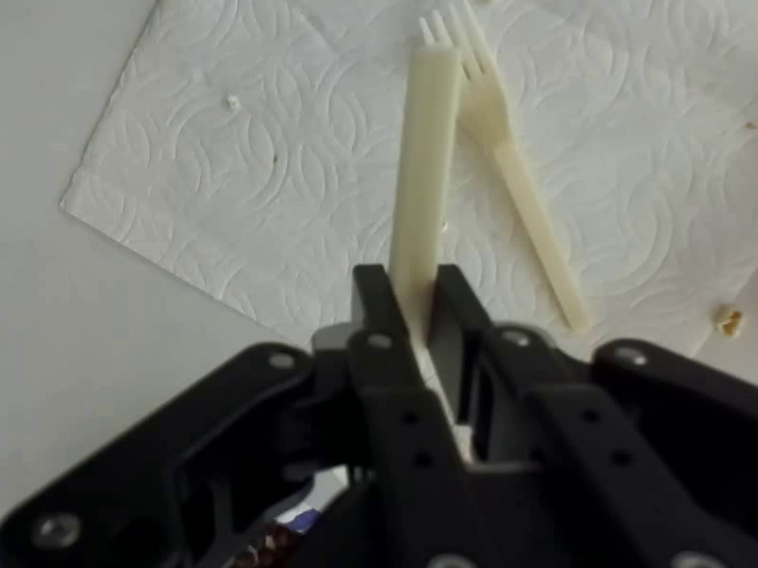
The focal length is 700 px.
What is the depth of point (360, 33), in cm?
29.8
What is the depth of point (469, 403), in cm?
13.9
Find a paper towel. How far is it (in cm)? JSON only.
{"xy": [687, 26], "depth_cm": 28.0}
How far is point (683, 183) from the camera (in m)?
0.29
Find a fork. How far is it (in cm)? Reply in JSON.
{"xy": [485, 104], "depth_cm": 29.4}
